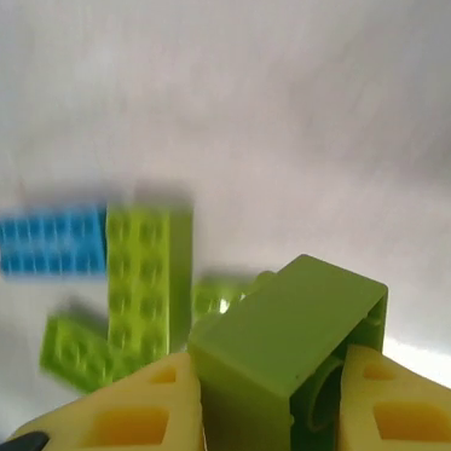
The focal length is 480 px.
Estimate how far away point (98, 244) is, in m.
0.20
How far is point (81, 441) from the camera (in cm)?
6.1
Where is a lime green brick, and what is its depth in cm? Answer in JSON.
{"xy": [148, 240], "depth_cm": 19.5}
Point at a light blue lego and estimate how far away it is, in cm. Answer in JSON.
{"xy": [42, 241], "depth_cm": 21.7}
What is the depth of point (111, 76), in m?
0.22
